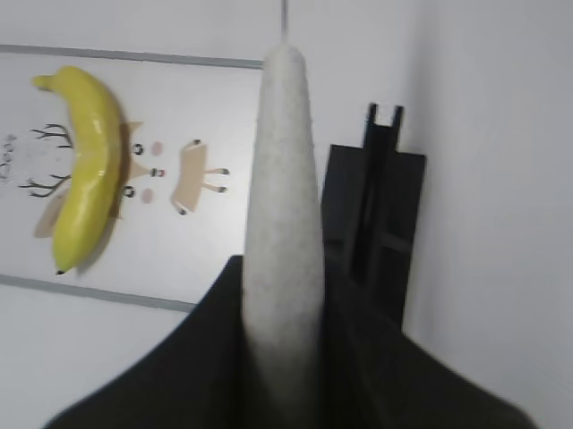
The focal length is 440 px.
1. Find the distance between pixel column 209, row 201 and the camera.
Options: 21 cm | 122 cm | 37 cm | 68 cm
37 cm
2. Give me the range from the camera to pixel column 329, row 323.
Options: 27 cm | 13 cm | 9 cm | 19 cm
9 cm
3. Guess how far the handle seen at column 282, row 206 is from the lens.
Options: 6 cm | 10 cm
10 cm
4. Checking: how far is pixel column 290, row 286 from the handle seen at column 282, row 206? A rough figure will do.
2 cm.
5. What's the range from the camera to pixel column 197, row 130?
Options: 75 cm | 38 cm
38 cm
